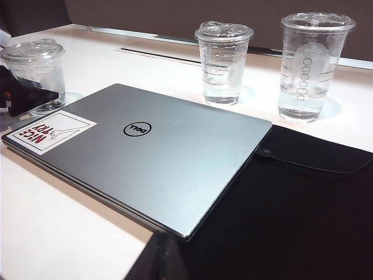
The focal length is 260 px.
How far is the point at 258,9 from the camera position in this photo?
659mm

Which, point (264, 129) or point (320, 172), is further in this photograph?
point (264, 129)

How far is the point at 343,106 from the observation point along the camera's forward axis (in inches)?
18.14

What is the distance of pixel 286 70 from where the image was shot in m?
0.391

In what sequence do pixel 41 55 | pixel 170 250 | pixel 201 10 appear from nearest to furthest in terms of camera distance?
pixel 170 250 < pixel 41 55 < pixel 201 10

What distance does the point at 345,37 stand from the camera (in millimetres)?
350

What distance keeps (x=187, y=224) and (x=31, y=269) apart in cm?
14.0

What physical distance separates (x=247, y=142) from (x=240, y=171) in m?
0.051

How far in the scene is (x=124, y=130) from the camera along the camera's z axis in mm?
375

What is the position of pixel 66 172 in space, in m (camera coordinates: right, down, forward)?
(-0.141, 0.039, 0.306)

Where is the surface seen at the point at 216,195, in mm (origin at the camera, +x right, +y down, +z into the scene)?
(26, 57, 267)

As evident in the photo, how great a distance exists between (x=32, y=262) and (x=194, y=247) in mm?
144

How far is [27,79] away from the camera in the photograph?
1.397ft

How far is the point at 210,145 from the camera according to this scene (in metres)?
0.337

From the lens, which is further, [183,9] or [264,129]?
[183,9]

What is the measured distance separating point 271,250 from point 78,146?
0.856 ft

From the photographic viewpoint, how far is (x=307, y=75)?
37.4 cm
